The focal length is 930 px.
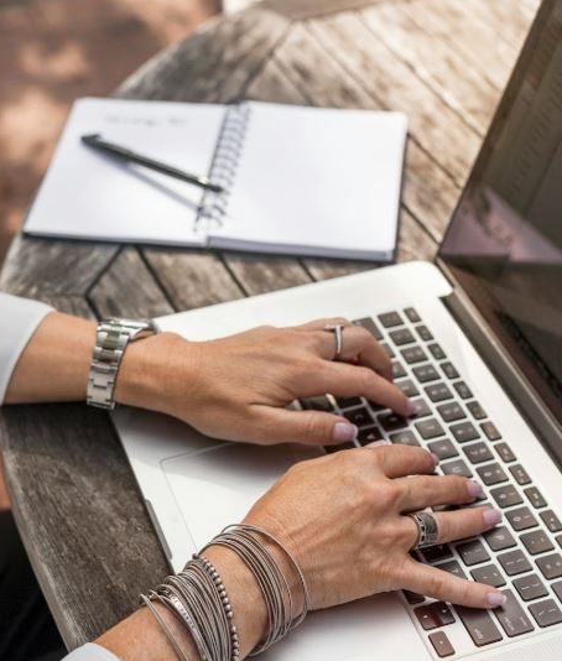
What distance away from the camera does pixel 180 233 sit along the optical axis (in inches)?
42.4

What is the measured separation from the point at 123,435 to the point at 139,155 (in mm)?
396

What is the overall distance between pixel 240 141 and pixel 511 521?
0.60 metres

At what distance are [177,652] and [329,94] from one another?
81 cm

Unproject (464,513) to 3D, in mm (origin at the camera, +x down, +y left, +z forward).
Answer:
(157, -158, 798)

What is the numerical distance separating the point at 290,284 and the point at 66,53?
6.34 ft

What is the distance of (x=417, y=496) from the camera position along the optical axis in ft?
2.64

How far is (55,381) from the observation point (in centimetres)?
92

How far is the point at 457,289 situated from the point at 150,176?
40cm

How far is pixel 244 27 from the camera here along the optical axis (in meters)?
1.36

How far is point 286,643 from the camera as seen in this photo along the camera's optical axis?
751 mm

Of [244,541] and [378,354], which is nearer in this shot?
[244,541]

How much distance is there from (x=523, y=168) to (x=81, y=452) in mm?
514

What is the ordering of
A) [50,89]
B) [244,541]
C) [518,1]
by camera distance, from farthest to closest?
[50,89]
[518,1]
[244,541]

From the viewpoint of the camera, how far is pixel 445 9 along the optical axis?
4.57 ft

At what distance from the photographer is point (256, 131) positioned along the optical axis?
47.2 inches

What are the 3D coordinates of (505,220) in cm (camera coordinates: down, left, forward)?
(-11, -23, 95)

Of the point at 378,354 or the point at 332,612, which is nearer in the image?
the point at 332,612

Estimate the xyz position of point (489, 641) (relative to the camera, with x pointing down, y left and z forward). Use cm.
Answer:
(25, -17, 75)

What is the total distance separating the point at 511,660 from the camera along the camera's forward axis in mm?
741

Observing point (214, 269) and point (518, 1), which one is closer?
point (214, 269)

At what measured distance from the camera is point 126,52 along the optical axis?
2707 mm

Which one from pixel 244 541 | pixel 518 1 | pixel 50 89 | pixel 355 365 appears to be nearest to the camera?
pixel 244 541
